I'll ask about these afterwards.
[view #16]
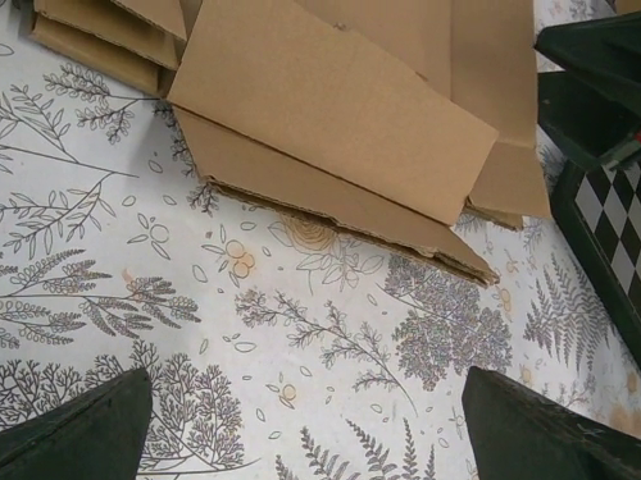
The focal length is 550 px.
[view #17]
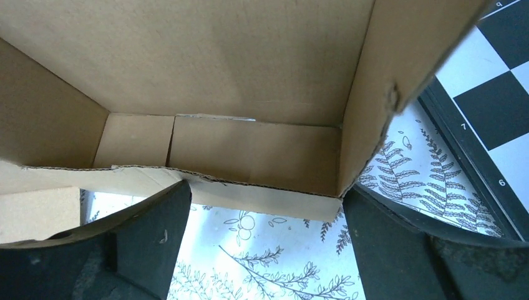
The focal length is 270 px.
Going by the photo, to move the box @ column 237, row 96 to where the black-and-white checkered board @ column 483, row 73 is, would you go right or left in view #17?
Right
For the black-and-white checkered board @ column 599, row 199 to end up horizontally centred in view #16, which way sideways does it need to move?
Left
